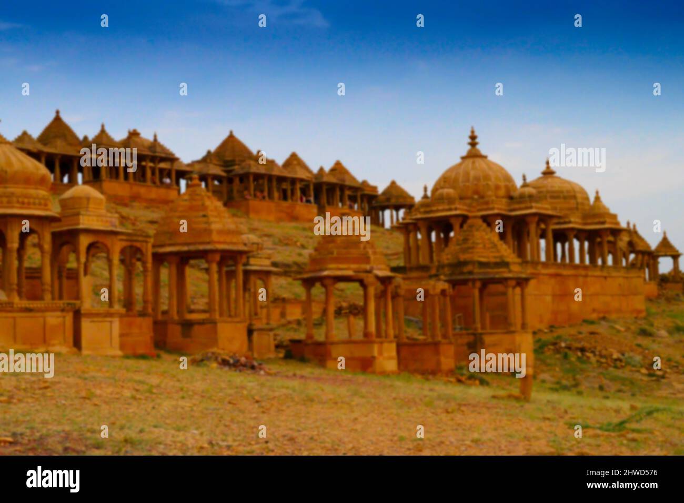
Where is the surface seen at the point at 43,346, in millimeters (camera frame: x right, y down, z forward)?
(-7722, 2454, 30016)

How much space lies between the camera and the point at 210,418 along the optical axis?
22297mm

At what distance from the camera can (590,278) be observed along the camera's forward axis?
185ft

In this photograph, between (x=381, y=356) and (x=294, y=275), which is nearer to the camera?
(x=381, y=356)

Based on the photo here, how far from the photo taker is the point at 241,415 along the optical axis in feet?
75.8

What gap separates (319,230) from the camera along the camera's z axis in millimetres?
38594

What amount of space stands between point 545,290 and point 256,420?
103 feet

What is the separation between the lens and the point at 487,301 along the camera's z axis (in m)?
48.9

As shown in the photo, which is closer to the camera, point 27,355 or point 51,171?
point 27,355

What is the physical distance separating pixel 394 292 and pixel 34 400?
1791cm

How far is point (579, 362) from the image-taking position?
1763 inches

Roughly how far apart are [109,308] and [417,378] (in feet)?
32.6

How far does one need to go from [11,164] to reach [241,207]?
140 feet

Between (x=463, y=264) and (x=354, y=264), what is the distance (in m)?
8.06

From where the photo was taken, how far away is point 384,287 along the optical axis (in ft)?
125

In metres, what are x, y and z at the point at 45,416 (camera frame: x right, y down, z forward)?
(-5.33, 2.97, 20.84)

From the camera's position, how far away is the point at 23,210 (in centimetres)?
3125

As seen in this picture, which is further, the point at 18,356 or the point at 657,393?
the point at 657,393

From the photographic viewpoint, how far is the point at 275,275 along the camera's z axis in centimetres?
5784

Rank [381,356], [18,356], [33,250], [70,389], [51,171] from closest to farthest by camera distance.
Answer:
[70,389] → [18,356] → [381,356] → [33,250] → [51,171]

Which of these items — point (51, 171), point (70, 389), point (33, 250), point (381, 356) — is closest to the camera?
point (70, 389)

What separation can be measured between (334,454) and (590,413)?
35.2ft
